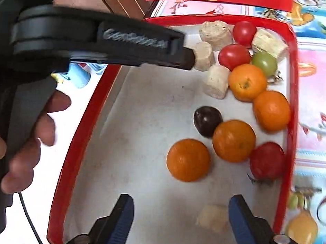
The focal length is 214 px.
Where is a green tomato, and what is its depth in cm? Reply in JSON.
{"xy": [264, 62], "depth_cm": 18.6}
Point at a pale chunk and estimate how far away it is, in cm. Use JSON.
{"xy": [214, 216], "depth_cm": 14.8}
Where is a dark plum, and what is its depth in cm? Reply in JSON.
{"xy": [207, 121], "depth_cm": 17.9}
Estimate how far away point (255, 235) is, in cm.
8.0
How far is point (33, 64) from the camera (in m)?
0.074
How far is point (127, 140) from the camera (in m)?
0.223
